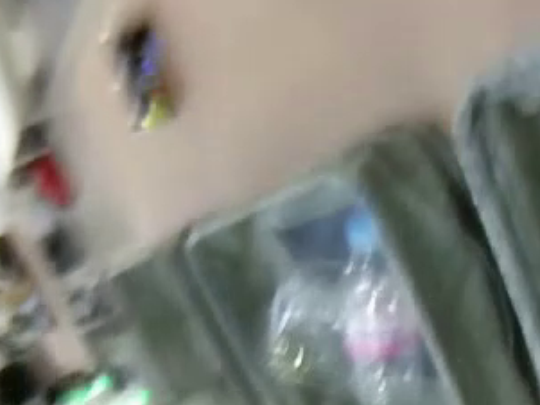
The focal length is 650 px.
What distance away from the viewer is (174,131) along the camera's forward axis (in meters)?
0.745

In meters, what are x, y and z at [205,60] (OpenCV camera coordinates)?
(-0.064, -0.138, 0.625)

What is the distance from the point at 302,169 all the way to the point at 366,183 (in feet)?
0.636

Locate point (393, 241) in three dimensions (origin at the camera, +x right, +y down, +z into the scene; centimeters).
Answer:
(6.8, 2.1, 35.9)

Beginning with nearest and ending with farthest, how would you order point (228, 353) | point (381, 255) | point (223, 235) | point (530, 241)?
point (530, 241)
point (381, 255)
point (223, 235)
point (228, 353)

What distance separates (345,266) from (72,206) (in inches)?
206.11

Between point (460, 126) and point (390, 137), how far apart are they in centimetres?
10.8

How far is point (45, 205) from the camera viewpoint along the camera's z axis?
18.361ft

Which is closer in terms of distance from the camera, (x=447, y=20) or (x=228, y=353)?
(x=447, y=20)

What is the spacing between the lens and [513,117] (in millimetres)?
301

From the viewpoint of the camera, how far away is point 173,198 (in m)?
0.834

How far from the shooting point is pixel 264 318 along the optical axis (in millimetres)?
617

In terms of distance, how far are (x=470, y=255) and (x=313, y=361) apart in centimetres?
25.4

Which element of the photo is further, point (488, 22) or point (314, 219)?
point (314, 219)

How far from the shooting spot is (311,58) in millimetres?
486

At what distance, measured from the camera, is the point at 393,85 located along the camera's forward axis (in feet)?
1.385

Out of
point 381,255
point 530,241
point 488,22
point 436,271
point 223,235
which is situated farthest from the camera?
point 223,235

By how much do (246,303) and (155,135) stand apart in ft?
0.932

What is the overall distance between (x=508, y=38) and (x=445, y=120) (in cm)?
7.7

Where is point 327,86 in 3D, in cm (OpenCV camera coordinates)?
(4.1, -8.7, 48.4)

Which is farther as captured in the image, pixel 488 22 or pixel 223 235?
pixel 223 235

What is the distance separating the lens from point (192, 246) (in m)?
0.590

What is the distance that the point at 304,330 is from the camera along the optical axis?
540 millimetres
